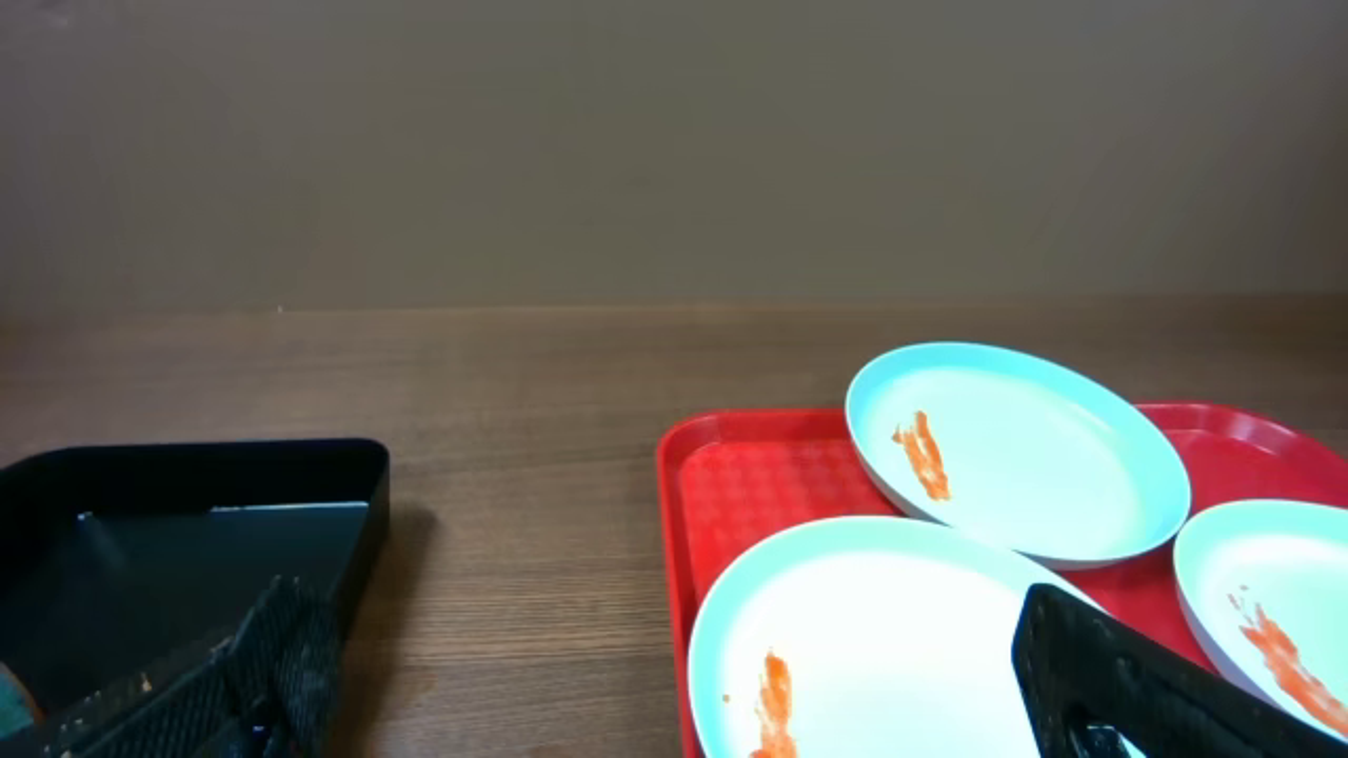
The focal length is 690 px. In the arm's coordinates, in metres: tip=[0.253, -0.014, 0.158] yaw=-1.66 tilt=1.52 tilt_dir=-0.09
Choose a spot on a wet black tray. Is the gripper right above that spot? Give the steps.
Wet black tray: pixel (152, 529)
Going straight down, the gripper lands: below the image
Error right in the image ≈ -0.260 m
Error up in the image ≈ 0.197 m
Image right, in the arm's axes = (cos(yaw), sin(yaw)) = (cos(-1.66), sin(-1.66)) = (-0.089, -0.996)
Image up, in the arm's axes = (-sin(yaw), cos(yaw)) = (0.996, -0.089)
Move = error right × image right + error up × image up = -0.260 × (-0.089, -0.996) + 0.197 × (0.996, -0.089) = (0.219, 0.241) m
New position = tip + move = (0.253, -0.014) + (0.219, 0.241) = (0.472, 0.227) m
Distance to move = √(0.219² + 0.241²) = 0.326 m
Lined up (within 0.02 m)? 0.326 ≥ 0.02, so no
